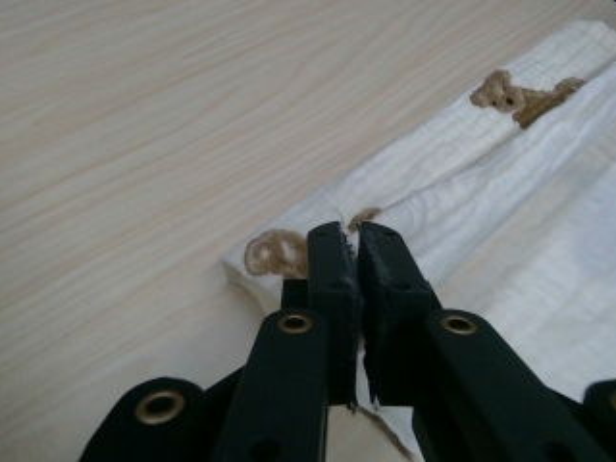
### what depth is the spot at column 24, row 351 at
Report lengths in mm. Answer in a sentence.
In this image, the depth of the spot at column 24, row 351 is roughly 170 millimeters.

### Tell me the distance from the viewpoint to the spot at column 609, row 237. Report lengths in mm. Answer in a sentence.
The distance from the camera to the spot at column 609, row 237 is 205 millimeters.

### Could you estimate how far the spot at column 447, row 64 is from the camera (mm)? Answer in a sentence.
As far as I can tell, the spot at column 447, row 64 is 280 millimeters from the camera.

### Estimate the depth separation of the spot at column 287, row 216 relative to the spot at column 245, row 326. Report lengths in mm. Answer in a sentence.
The extra depth of the spot at column 287, row 216 over the spot at column 245, row 326 is 30 millimeters.

